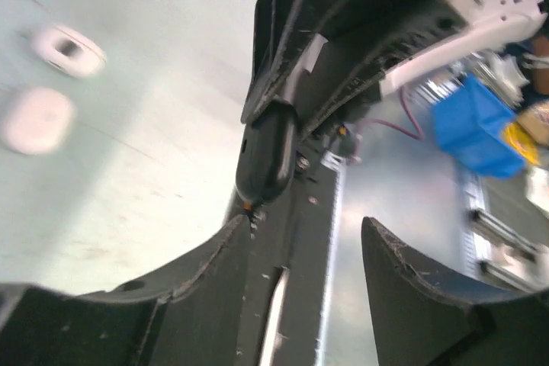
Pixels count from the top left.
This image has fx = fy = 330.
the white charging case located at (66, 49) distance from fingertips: 32.3 centimetres
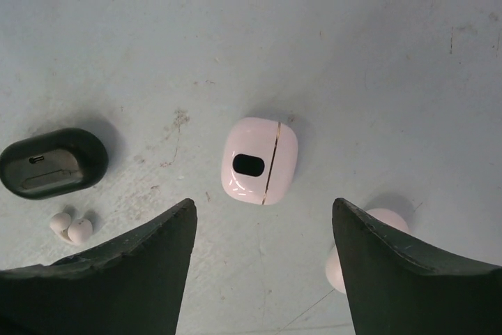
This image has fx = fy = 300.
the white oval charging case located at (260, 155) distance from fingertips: 3.7 centimetres
